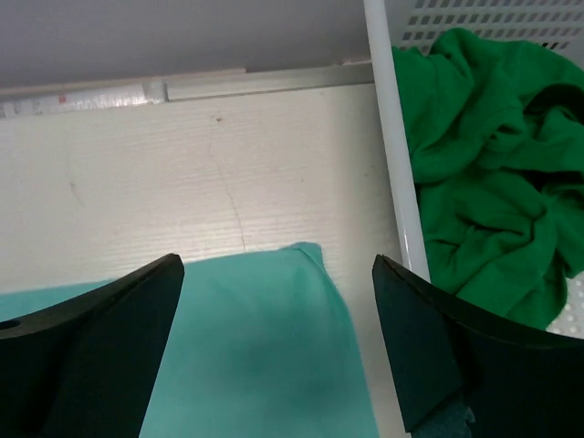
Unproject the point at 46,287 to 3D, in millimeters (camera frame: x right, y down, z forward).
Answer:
(-192, 49, 276)

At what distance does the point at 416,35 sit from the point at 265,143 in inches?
5.88

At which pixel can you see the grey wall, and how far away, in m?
(182, 36), 0.289 m

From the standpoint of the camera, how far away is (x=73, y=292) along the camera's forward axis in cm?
27.7

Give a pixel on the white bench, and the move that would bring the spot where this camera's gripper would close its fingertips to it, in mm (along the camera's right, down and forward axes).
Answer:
(182, 173), offset (-87, -60, 154)

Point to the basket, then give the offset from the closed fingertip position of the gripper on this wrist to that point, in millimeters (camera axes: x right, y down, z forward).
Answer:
(392, 147), offset (66, -62, 62)

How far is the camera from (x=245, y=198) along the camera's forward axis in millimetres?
304

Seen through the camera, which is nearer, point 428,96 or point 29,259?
point 428,96

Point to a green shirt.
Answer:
(484, 155)

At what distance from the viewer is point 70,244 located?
28.4cm

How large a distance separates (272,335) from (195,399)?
7.4 centimetres

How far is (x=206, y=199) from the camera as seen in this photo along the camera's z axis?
301 millimetres

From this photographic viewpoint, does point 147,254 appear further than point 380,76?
Yes

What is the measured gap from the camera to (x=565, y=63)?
27.6cm

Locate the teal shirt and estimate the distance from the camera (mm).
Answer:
(265, 347), 283 mm

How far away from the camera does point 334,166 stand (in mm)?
317

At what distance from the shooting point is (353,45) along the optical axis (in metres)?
0.33

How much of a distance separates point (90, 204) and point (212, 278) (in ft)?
0.39

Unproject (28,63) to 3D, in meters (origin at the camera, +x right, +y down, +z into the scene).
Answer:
(-0.217, -0.132, 0.291)

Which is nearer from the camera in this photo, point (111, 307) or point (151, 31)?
point (111, 307)

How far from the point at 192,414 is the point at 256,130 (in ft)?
0.78

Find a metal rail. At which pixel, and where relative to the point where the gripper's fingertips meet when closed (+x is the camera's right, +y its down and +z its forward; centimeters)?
[182, 88], offset (-9.4, -14.1, 17.6)

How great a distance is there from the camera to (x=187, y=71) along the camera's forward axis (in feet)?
1.10
